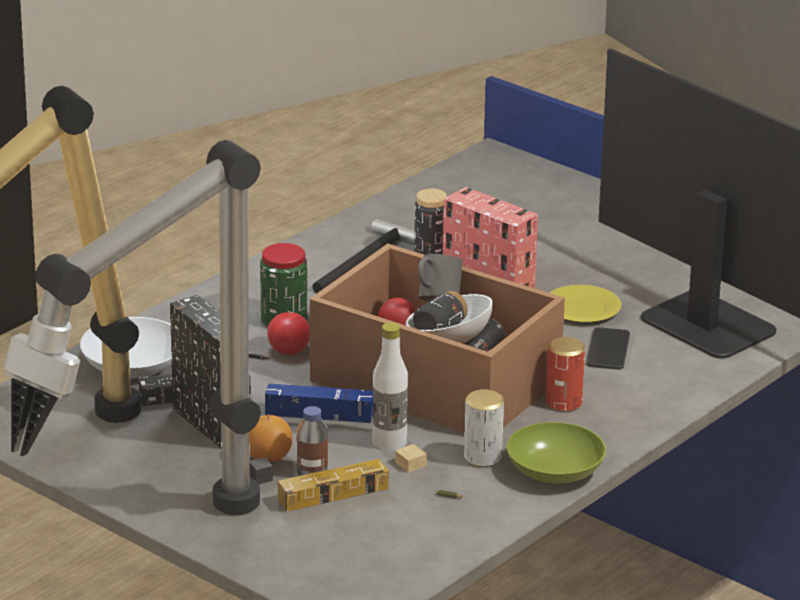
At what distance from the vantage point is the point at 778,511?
5888 mm

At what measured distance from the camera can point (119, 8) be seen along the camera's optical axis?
7.733 m

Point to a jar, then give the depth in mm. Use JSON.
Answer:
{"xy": [283, 281], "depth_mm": 5236}

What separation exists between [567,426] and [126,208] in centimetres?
289.0

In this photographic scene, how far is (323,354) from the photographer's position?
508.3 centimetres

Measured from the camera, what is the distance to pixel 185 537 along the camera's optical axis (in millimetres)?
4668

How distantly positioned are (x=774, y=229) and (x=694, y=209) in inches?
7.78

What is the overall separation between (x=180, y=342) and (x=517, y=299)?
2.063ft

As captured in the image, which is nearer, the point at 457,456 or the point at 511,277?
the point at 457,456

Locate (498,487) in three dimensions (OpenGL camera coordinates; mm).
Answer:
(169, -322, -4816)

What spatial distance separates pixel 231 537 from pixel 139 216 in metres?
0.614

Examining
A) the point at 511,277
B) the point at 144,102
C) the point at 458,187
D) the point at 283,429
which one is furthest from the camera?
the point at 144,102

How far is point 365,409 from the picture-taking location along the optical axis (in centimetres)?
498.5

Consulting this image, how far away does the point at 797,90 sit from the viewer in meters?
7.879

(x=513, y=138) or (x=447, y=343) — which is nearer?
(x=447, y=343)

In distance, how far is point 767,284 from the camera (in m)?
5.168

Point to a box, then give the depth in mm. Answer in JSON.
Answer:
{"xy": [320, 398], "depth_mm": 4986}

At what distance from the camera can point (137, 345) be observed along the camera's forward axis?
521.6 centimetres

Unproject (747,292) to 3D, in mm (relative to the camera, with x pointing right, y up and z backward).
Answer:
(646, 14, -5214)
